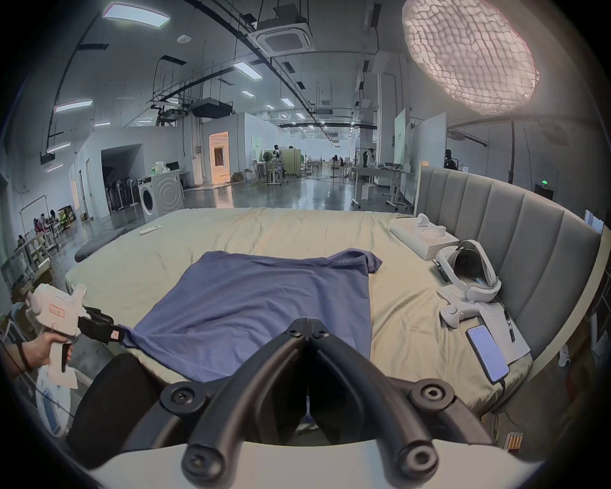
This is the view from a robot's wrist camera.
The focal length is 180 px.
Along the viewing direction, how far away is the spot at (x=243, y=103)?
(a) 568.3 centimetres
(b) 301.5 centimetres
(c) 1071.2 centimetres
a
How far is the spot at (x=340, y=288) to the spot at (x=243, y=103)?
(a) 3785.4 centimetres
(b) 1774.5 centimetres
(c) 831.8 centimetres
c
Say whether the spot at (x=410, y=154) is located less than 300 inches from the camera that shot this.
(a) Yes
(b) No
a
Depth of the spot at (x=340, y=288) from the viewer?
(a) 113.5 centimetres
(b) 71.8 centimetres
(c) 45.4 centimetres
c
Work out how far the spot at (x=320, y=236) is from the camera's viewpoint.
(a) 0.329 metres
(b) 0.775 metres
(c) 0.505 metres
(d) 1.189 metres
b
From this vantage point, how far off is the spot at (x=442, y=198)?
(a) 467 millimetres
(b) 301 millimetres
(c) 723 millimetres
c
